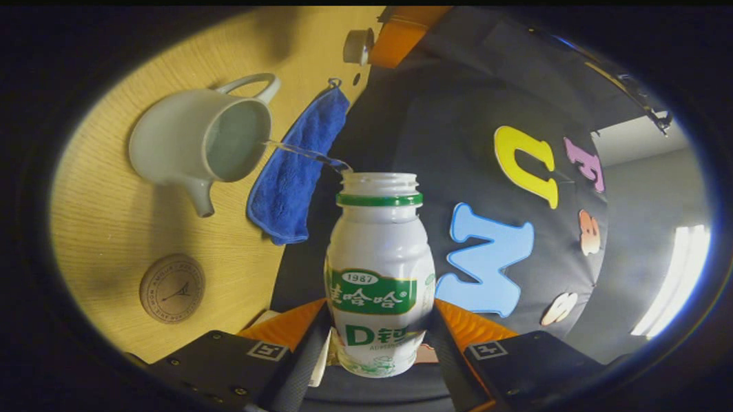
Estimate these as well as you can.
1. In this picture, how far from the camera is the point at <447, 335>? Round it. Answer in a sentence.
Along the camera's viewing axis, the point at <447, 335> is 4 inches out.
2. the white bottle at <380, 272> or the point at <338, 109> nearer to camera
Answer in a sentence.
The nearer to the camera, of the white bottle at <380, 272> and the point at <338, 109>, is the white bottle at <380, 272>.
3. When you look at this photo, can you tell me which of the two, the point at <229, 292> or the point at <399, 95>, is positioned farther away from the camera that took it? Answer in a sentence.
Seen from the camera, of the point at <229, 292> and the point at <399, 95> the further one is the point at <399, 95>.
